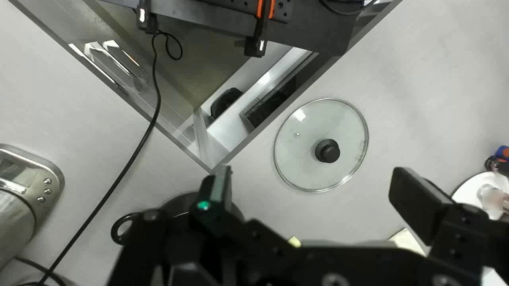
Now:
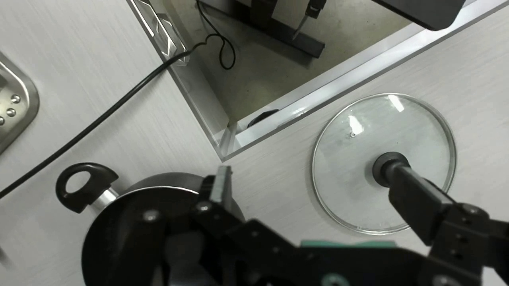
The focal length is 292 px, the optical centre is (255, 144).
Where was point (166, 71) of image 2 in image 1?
[154, 128]
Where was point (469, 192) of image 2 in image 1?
[381, 147]
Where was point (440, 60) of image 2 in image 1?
[345, 67]
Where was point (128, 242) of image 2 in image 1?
on the gripper
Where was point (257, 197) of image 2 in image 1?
[244, 191]
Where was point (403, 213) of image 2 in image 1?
on the gripper
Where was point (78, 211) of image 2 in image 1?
hidden
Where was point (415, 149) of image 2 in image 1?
[341, 134]
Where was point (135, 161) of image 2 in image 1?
[149, 194]
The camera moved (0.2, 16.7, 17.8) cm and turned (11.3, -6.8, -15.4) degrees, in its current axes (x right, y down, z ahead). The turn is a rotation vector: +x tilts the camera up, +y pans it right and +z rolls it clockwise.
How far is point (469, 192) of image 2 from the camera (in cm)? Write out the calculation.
In image 1: (381, 147)
Lens distortion: small
Corrected for the turn = (381, 147) rotated by (-11.3, 6.8, 15.4) degrees = (415, 249)
Disparity in y = 249 - 192 = 57 px
Pixels from centre = 249 - 144 = 105 px
Depth = (focal length * move down - pixels from centre * move ahead) / disparity = (292 * 16.7 - 105 * 17.8) / 57 = (4876.4 - 1869) / 57 = 3007.4 / 57 = 52.8 cm
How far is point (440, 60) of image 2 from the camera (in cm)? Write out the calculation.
In image 1: (345, 67)
Lens distortion: small
Corrected for the turn = (345, 67) rotated by (-11.3, 6.8, 15.4) degrees = (392, 155)
Disparity in y = 155 - 60 = 95 px
Pixels from centre = 155 - 144 = 11 px
Depth = (focal length * move down - pixels from centre * move ahead) / disparity = (292 * 16.7 - 11 * 17.8) / 95 = (4876.4 - 195.8) / 95 = 4680.6 / 95 = 49.3 cm
